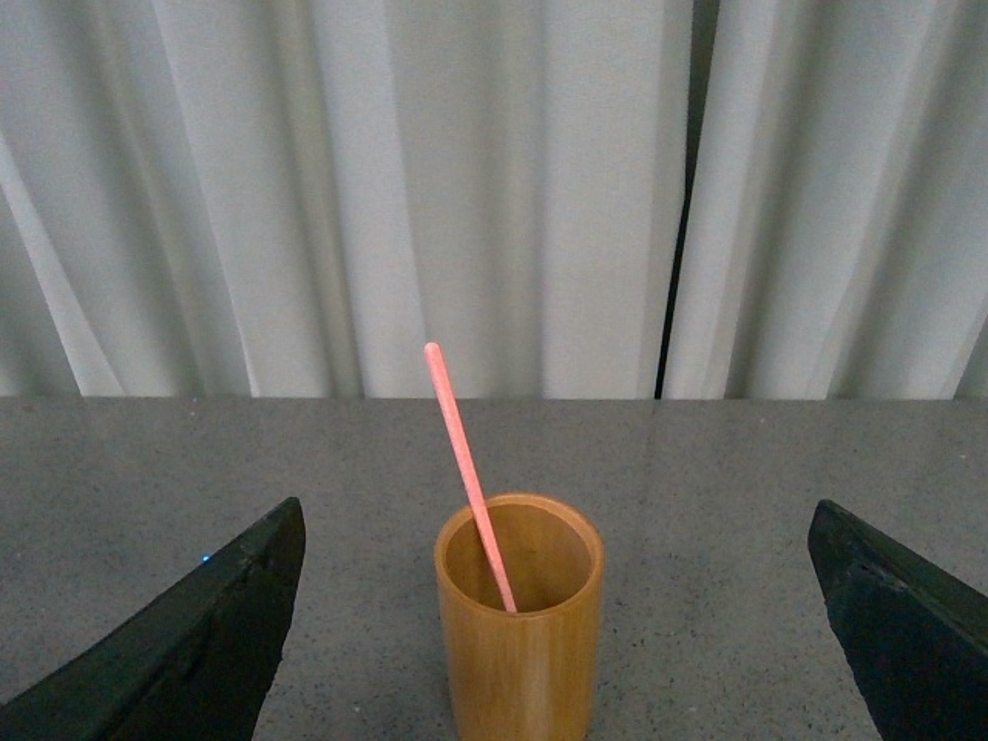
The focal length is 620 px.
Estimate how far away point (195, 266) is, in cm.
65.3
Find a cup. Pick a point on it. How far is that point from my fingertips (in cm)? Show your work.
Where the fingertips would meet: at (542, 516), depth ≈ 10.0 cm
Cup: at (522, 664), depth ≈ 27.7 cm
Forward = object depth - fingertip depth = 27.7 - 10.0 = 17.7 cm
Right of the fingertips ≈ 0.5 cm
Down from the fingertips ≈ 10.7 cm
Total distance = √(forward² + right² + down²) = √(17.7² + 0.5² + 10.7²) = 20.7 cm
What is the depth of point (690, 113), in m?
0.547
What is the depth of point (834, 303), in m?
0.595
